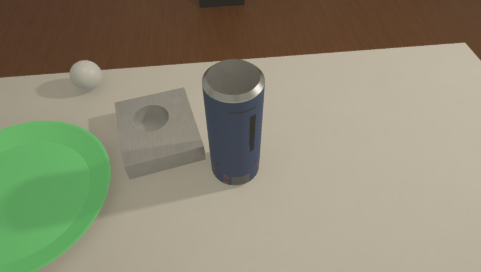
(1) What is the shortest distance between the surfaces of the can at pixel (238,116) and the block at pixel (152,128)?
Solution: 0.01 meters
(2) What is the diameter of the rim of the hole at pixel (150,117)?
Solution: 0.04 meters
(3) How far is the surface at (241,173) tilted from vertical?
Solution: 0°
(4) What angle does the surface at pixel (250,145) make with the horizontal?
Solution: 90°
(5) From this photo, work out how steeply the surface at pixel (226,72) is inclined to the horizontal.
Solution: 0°
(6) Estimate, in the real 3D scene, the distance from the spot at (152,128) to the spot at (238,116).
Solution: 0.17 meters
